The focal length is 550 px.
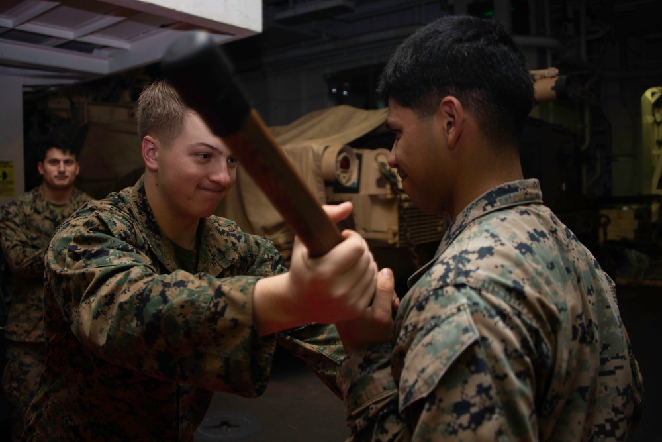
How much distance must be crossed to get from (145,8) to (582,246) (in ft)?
8.38

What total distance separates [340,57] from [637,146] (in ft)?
22.6

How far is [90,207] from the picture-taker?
64.0 inches

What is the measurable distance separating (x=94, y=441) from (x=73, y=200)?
3423mm

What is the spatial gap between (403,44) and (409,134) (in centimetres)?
23

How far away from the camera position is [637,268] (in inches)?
361

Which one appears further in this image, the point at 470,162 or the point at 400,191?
the point at 400,191

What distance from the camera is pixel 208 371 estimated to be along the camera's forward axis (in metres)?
1.12

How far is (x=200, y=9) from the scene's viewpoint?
316 cm

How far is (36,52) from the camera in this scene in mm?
4090

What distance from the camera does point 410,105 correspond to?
1.27m

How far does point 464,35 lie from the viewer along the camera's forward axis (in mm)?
1224

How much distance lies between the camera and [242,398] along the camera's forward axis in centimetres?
466

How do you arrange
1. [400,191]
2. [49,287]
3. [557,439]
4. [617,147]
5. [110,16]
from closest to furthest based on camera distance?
[557,439] < [49,287] < [110,16] < [400,191] < [617,147]

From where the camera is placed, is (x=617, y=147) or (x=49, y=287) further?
(x=617, y=147)

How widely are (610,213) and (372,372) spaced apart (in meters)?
9.68

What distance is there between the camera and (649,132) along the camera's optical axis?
315 inches

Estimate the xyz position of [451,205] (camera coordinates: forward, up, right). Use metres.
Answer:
(1.32, 0.04, 0.29)

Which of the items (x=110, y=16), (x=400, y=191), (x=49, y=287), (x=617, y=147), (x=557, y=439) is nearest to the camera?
(x=557, y=439)

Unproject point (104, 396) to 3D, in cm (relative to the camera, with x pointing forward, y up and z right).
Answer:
(162, -52, -67)

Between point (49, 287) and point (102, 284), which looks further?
point (49, 287)

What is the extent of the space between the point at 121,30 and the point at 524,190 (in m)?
3.40

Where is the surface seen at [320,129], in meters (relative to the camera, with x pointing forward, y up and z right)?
(6.78, 1.13, -0.13)
